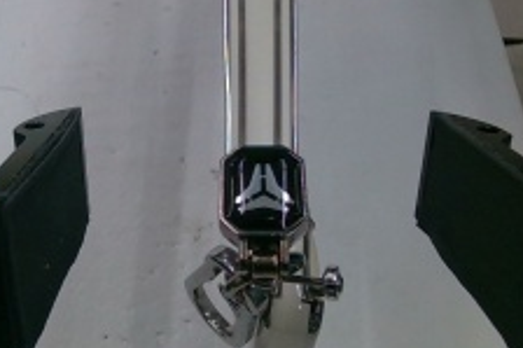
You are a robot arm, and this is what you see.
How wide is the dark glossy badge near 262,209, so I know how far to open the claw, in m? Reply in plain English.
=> Side to side, the width of the dark glossy badge near 262,209 is about 0.015 meters.
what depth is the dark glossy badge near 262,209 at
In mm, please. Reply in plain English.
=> Looking through the camera, the dark glossy badge near 262,209 is about 96 millimeters away.
